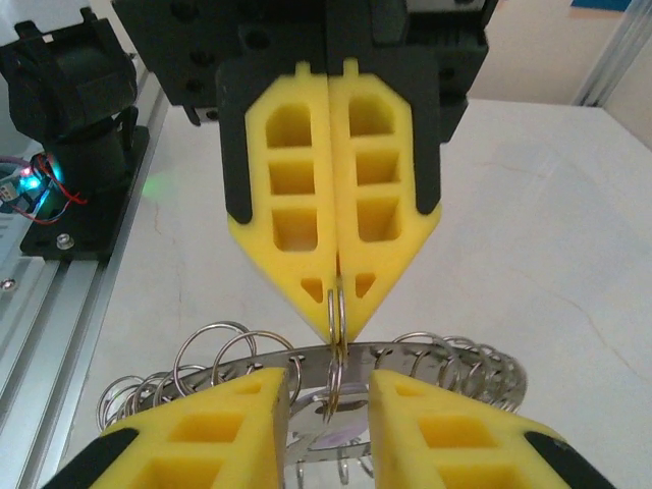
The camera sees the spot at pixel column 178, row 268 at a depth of 343 mm.
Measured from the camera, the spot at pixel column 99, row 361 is 280 mm away.
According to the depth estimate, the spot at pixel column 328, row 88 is 95 mm from the camera.
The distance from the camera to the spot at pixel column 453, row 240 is 407 mm.
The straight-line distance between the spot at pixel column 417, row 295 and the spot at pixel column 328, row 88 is 282 mm.
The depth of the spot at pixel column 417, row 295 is 353 mm.
